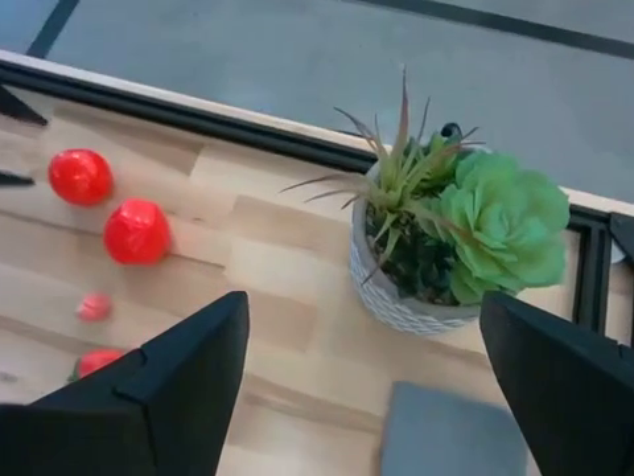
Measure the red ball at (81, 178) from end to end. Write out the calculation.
True size ≈ 5.2 cm
Opposite edges: (81, 150), (81, 205)
Apparent size = 205 − 150 = 55 px
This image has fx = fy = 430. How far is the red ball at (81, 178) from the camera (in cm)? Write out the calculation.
Depth = focal length × true size / apparent size = 430 × 5.2 / 55 = 40.7 cm
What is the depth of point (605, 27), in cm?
158.7
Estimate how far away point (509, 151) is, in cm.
139.8
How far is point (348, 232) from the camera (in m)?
0.423
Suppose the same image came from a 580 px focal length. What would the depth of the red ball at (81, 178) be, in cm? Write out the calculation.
Depth = focal length × true size / apparent size = 580 × 5.2 / 55 = 54.8 cm
